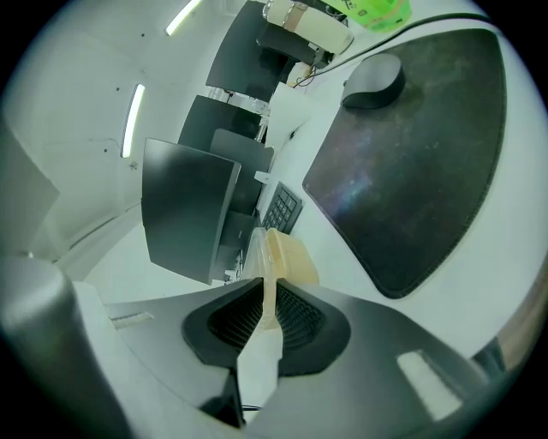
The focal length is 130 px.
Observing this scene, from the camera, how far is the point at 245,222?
0.49 metres

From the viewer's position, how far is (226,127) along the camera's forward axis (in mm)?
529

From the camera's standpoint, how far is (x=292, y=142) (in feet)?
1.13

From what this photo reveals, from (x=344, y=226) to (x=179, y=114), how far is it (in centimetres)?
335.3

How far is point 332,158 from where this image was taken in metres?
0.16

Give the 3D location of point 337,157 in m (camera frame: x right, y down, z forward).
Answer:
(0.082, -0.079, 0.147)

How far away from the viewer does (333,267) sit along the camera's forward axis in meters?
0.12

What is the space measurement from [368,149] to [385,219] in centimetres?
7.3

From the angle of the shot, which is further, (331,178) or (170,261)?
(170,261)

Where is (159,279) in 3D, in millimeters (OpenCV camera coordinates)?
(-1595, 845, 1359)

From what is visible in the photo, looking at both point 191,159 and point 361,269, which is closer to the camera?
point 361,269

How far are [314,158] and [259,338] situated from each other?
1.208 feet

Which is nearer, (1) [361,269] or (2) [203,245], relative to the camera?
(1) [361,269]

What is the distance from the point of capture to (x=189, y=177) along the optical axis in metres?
0.32

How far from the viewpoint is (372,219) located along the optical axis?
0.09 meters

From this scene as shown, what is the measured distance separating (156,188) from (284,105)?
17.50 inches

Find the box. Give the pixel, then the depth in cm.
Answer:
(288, 257), 13.4 cm

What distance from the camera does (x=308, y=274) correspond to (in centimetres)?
13.1
